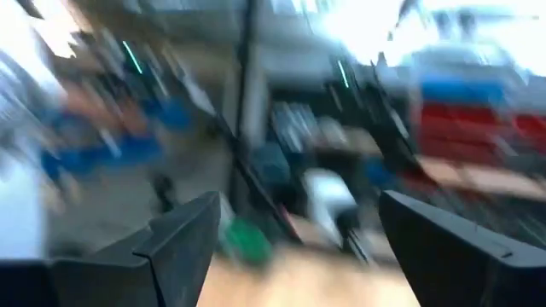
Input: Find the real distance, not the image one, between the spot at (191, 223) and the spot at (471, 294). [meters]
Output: 0.072 m.
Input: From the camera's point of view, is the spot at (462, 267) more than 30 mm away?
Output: Yes.
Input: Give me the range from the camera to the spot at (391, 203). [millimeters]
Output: 100 mm.
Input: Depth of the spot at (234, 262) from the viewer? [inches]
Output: 27.0 in.
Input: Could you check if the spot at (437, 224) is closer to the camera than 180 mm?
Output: Yes.
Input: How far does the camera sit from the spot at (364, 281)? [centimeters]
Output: 67.7 cm.
